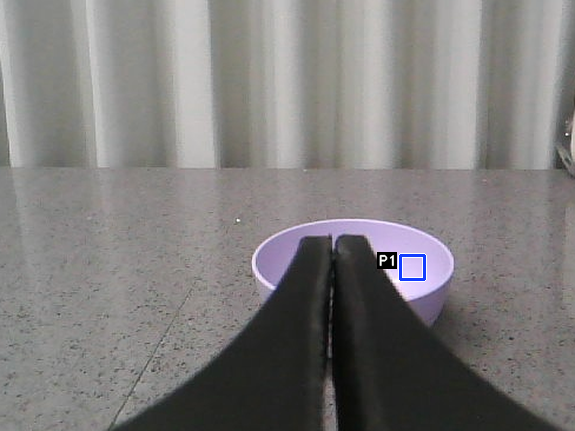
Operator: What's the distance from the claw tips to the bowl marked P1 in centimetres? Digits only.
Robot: 31.8
